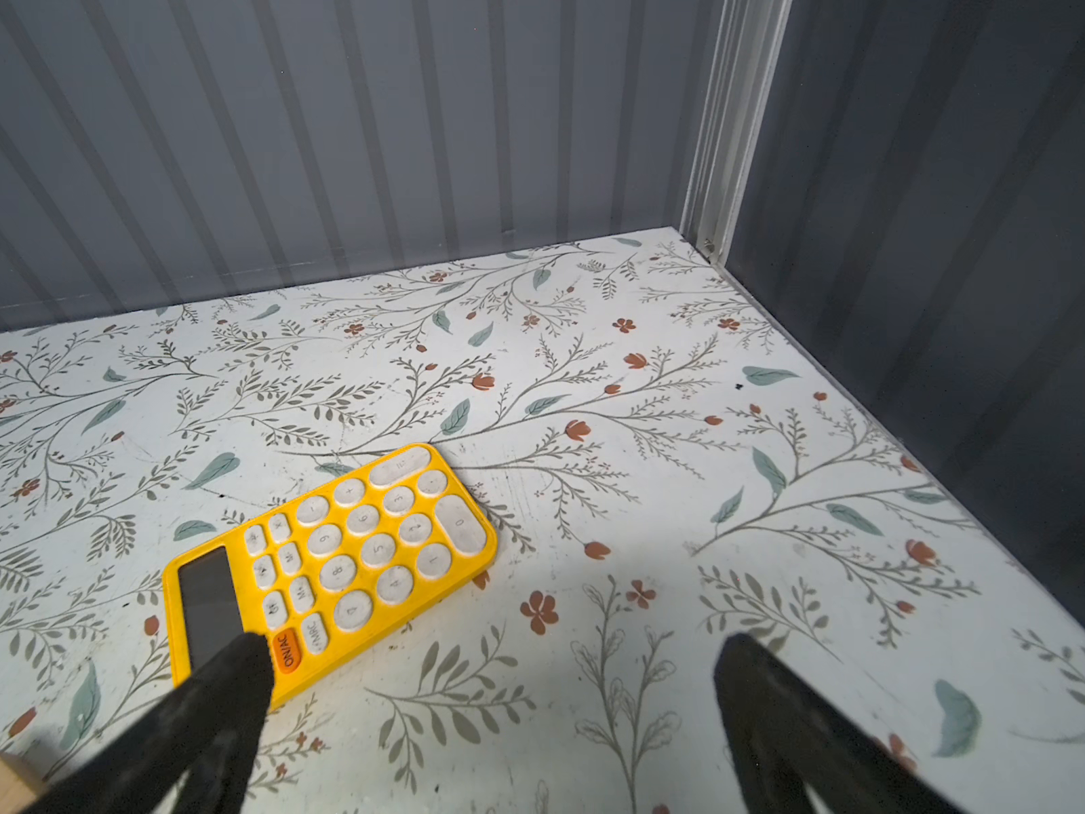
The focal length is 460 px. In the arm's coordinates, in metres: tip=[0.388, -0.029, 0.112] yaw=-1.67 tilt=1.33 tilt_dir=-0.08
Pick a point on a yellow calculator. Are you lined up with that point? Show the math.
Yellow calculator: at (325, 572)
Where the gripper would land if lowered vertically: (510, 786)
Error right in the image ≈ -0.082 m
Error up in the image ≈ 0.072 m
Image right, in the arm's axes = (cos(yaw), sin(yaw)) = (cos(-1.67), sin(-1.67)) = (-0.099, -0.995)
Image up, in the arm's axes = (-sin(yaw), cos(yaw)) = (0.995, -0.099)
Move = error right * image right + error up * image up = -0.082 * (-0.099, -0.995) + 0.072 * (0.995, -0.099) = (0.080, 0.074) m
New position = tip + move = (0.388, -0.029) + (0.080, 0.074) = (0.468, 0.045) m
Distance to move = sqrt(0.080^2 + 0.074^2) = 0.109 m
Lined up (within 0.02 m)? 0.109 >= 0.02, so no
